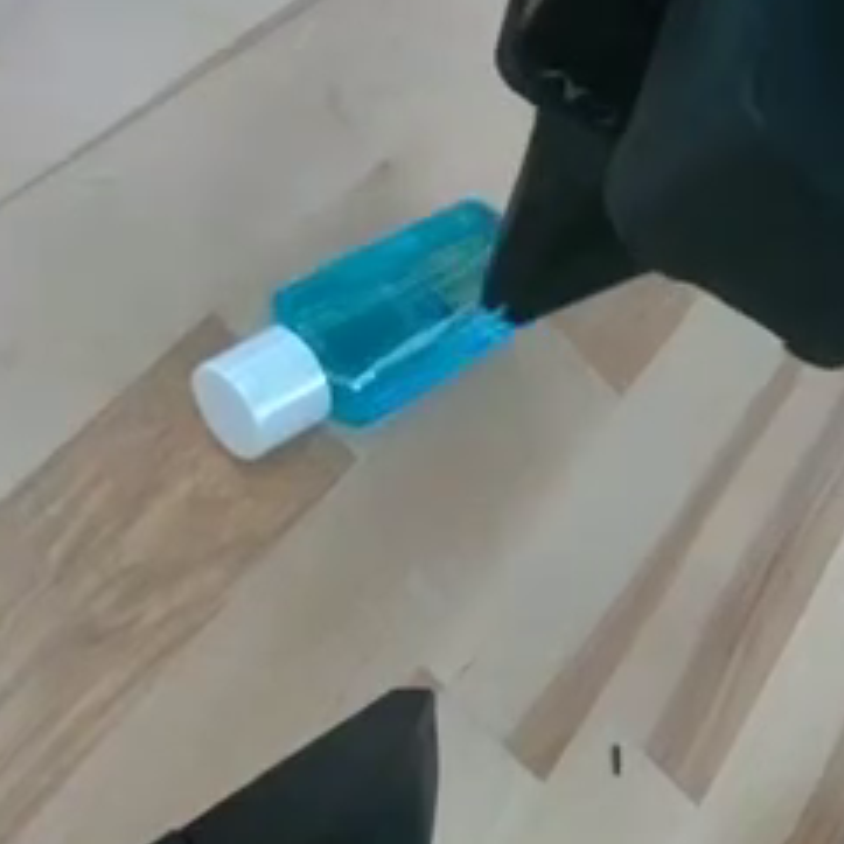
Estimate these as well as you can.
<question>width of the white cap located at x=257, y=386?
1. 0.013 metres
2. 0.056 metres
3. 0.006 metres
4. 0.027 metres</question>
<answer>4. 0.027 metres</answer>
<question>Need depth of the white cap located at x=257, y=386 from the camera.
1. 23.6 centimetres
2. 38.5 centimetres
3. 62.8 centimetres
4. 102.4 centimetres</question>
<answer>1. 23.6 centimetres</answer>
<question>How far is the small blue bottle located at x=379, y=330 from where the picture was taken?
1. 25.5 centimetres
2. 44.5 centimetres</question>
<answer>1. 25.5 centimetres</answer>
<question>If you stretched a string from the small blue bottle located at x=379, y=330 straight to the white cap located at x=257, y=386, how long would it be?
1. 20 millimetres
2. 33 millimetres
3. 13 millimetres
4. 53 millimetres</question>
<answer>2. 33 millimetres</answer>
